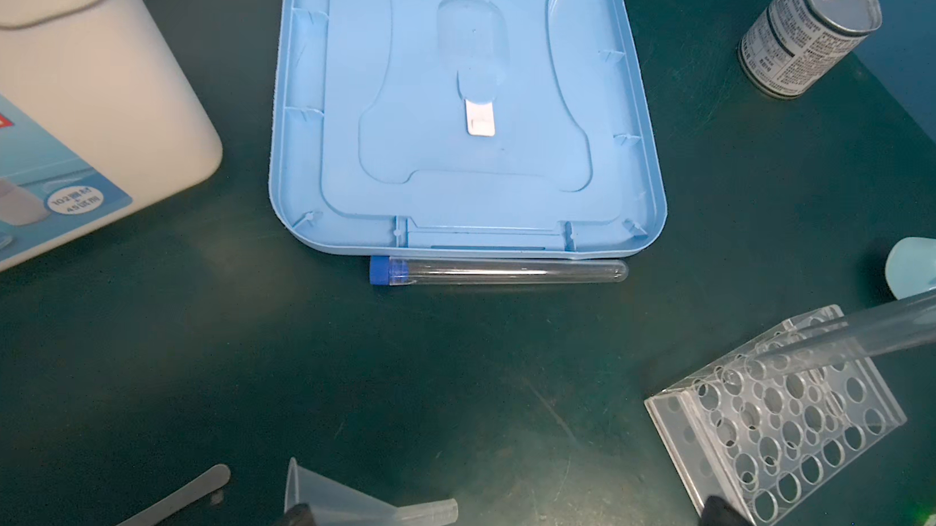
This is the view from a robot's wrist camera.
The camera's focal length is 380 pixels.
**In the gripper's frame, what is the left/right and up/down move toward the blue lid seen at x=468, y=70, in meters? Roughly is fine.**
Left: 0.02 meters / up: 0.10 meters.

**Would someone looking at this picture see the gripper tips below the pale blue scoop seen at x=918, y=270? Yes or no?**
Yes.

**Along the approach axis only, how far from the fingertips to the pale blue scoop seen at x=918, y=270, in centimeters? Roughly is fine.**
22 centimeters.

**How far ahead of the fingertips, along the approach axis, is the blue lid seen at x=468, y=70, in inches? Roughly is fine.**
10 inches.

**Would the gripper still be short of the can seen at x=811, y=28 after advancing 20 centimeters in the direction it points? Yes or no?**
Yes.

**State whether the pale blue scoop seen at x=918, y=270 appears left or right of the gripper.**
Right.

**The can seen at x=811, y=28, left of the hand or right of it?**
Right.

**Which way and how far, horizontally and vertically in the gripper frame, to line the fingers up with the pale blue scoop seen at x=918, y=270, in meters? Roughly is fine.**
Right: 0.34 meters / down: 0.03 meters.

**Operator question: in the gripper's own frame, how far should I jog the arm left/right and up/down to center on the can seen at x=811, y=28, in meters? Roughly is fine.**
Right: 0.24 meters / up: 0.13 meters.

